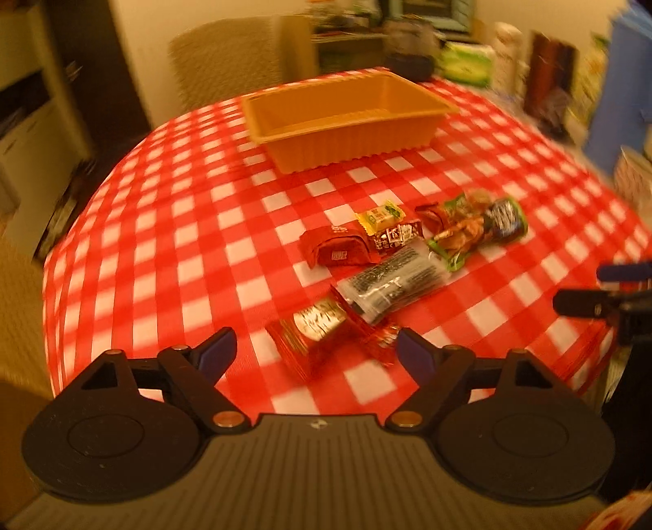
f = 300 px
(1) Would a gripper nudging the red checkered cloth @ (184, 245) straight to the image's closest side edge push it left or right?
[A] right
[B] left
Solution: [B]
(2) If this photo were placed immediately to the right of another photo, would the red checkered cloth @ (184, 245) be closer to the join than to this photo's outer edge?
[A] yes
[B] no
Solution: [A]
